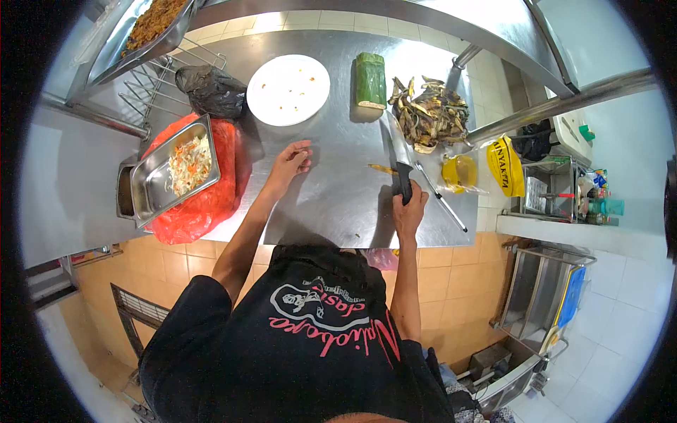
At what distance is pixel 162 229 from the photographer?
0.418 metres

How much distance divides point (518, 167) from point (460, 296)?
1505 millimetres

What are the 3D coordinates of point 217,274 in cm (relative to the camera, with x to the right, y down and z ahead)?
(-25.2, 12.0, 34.0)

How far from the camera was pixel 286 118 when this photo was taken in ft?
1.669

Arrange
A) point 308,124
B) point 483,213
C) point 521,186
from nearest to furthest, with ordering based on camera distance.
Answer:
point 521,186 < point 308,124 < point 483,213

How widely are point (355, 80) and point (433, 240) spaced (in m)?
0.509

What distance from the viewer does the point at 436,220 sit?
59.3 centimetres

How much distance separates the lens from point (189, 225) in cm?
42.2

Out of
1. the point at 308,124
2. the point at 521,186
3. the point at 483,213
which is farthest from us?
the point at 483,213

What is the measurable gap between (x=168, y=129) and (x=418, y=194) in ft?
2.334

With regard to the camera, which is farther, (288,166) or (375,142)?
(375,142)

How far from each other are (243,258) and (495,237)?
188.4 cm

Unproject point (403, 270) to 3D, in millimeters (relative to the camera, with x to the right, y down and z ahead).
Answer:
(115, 133, 458)

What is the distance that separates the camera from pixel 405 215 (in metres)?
0.492

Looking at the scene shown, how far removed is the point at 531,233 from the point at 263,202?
5.033 feet

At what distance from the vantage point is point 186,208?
0.410 m

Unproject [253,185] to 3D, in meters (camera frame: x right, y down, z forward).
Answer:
(-0.260, -0.068, 0.536)

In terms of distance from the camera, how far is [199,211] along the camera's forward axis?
16.48 inches

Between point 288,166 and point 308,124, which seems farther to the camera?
point 308,124

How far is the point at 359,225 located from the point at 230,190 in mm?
348

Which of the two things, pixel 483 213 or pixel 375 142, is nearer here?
pixel 375 142

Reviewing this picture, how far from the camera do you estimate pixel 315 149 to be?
1.799 ft

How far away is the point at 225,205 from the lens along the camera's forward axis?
1.572 ft
